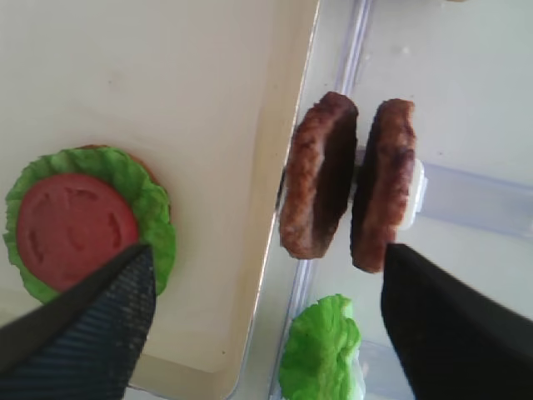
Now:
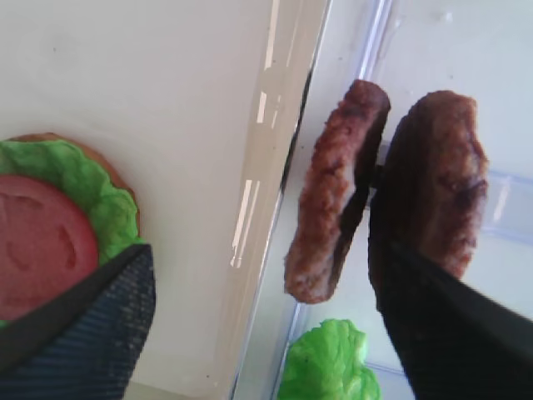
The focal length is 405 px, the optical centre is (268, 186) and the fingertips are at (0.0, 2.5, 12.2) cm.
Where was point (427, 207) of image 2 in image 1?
[375, 171]
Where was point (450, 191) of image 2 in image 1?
[387, 156]
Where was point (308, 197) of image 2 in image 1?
[292, 165]
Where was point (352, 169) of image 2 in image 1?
[322, 146]
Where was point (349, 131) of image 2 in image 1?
[320, 120]
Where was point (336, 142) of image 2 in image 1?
[310, 127]
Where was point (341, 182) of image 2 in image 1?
[313, 152]
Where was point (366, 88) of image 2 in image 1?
[334, 96]
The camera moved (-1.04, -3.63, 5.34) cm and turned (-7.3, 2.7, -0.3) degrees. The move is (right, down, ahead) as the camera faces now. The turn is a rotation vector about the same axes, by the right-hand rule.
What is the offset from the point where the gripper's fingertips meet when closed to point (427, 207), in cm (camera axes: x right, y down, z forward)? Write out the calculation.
In image 1: (375, 171)
Lens distortion: small
Without the rotation = (375, 171) rotated by (7.3, -2.7, 0.3) degrees = (356, 120)
Parallax in y = 120 − 207 = -87 px
Pixels from centre = 120 − 186 = -66 px
Depth = (focal length × move down − pixels from centre × move ahead) / parallax = (405 × (-3.63) − (-66) × 5.34) / (-87) = (-1470.15 − (-352.44)) / (-87) = -1117.71 / (-87) = 12.8 cm
Right of the camera = (x − centre x) × depth / focal length = (427 − 268) × 12.8 / 405 = 5.0 cm
Down from the camera = (y − centre y) × depth / focal length = (207 − 186) × 12.8 / 405 = 0.7 cm
From the fingertips = (right, down, depth) − fingertips = (5.0, 0.7, 12.8) − (0.0, 2.5, 12.2) = (5.0, -1.8, 0.6) cm
Would closing now pinch that exact spot? no
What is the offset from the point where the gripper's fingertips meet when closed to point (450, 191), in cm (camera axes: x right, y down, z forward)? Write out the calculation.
In image 1: (387, 156)
Lens distortion: small
Without the rotation = (387, 156) rotated by (7.3, -2.7, 0.3) degrees = (369, 105)
Parallax in y = 105 − 191 = -86 px
Pixels from centre = 105 − 186 = -81 px
Depth = (focal length × move down − pixels from centre × move ahead) / parallax = (405 × (-3.63) − (-81) × 5.34) / (-86) = (-1470.15 − (-432.54)) / (-86) = -1037.61 / (-86) = 12.1 cm
Right of the camera = (x − centre x) × depth / focal length = (450 − 268) × 12.1 / 405 = 5.4 cm
Down from the camera = (y − centre y) × depth / focal length = (191 − 186) × 12.1 / 405 = 0.1 cm
From the fingertips = (right, down, depth) − fingertips = (5.4, 0.1, 12.1) − (0.0, 2.5, 12.2) = (5.4, -2.4, -0.1) cm
Would closing now pinch that exact spot? no
